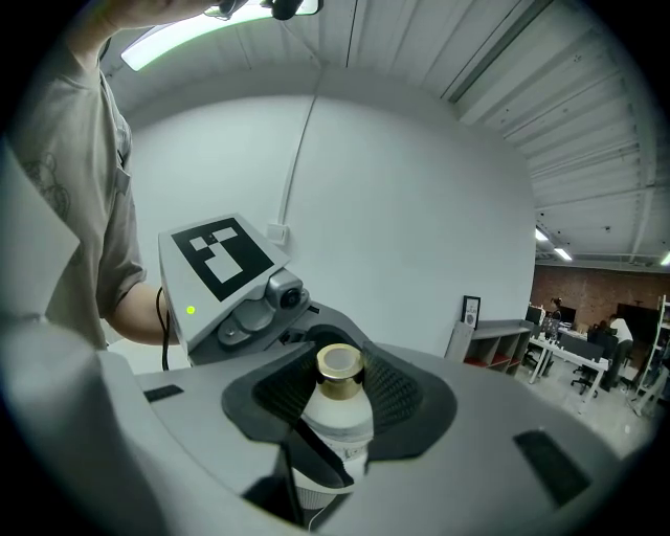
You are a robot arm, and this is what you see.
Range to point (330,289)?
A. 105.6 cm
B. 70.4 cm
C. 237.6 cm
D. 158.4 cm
B.
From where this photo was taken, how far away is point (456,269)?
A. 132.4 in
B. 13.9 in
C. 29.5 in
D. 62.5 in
C.
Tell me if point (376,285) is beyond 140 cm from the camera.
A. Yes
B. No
B.
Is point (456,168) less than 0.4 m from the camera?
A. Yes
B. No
B.
